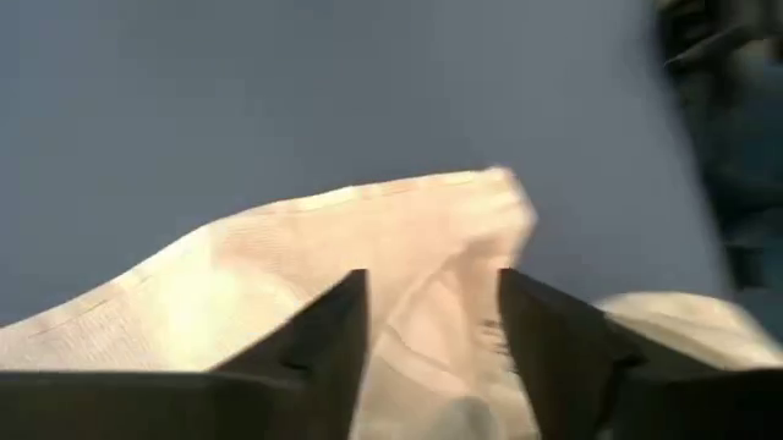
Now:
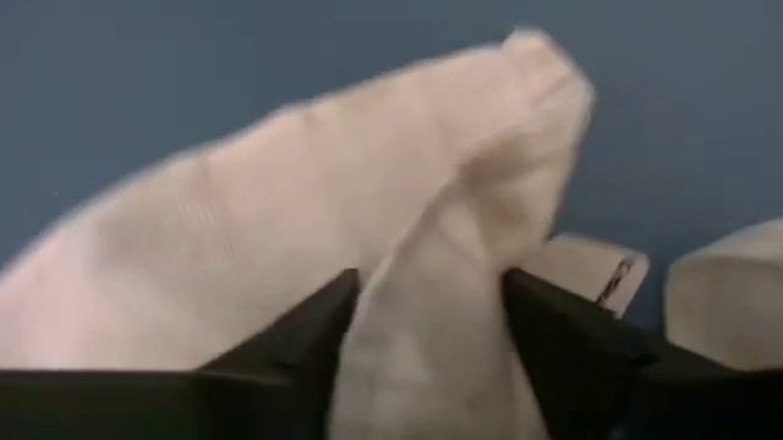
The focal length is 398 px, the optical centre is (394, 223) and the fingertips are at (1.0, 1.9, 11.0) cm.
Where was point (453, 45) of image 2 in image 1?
[449, 167]
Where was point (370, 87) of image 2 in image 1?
[401, 182]
